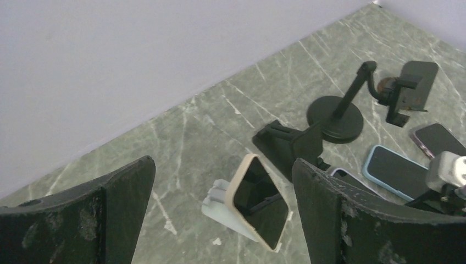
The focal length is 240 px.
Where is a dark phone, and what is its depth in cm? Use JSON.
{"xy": [395, 172], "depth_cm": 41.7}
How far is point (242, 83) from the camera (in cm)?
54.0
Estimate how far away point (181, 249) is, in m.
0.358
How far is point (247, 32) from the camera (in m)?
0.498
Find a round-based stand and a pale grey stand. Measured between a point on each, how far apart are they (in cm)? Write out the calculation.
Round-based stand: pixel (342, 129), depth: about 46.0 cm
Pale grey stand: pixel (214, 209), depth: about 37.5 cm
Difference across the image: about 27.3 cm
Depth difference = 46.0 - 37.5 = 8.5 cm
Distance = sqrt(difference across the image^2 + depth difference^2) = sqrt(27.3^2 + 8.5^2) = 28.6 cm
